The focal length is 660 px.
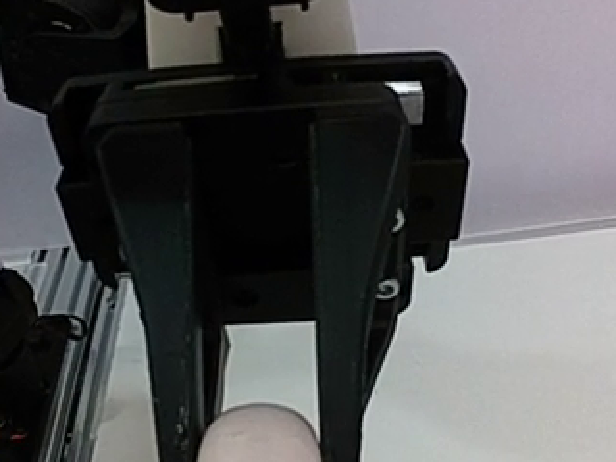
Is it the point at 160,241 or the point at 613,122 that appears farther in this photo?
the point at 613,122

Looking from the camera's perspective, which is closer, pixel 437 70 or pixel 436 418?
pixel 437 70

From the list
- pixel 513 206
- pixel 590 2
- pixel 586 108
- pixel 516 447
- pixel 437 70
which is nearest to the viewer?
pixel 437 70

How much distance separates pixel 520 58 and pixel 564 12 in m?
0.07

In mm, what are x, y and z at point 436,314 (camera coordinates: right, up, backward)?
(124, -81, -624)

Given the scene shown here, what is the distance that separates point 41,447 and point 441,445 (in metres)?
0.35

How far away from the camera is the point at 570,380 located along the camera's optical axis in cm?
54.4

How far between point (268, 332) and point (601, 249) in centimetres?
36.8

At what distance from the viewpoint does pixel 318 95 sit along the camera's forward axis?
14.0cm

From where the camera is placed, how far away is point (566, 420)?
0.51m

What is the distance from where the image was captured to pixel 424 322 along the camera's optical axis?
24.31 inches

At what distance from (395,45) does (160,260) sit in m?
0.55

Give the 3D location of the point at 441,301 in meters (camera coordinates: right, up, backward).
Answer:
(0.132, -0.069, -0.637)

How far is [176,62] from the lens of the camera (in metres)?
0.15

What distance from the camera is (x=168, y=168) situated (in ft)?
0.42

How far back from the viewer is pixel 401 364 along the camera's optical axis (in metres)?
0.58

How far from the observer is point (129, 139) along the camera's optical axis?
133 mm

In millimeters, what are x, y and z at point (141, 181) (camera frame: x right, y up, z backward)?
(-33, 10, -128)

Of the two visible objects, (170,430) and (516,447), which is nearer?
(170,430)

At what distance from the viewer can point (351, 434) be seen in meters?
0.10

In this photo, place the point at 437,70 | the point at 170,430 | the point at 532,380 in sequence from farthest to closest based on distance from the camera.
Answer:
the point at 532,380
the point at 437,70
the point at 170,430

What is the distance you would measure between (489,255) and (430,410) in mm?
207

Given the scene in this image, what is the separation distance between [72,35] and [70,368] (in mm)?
459
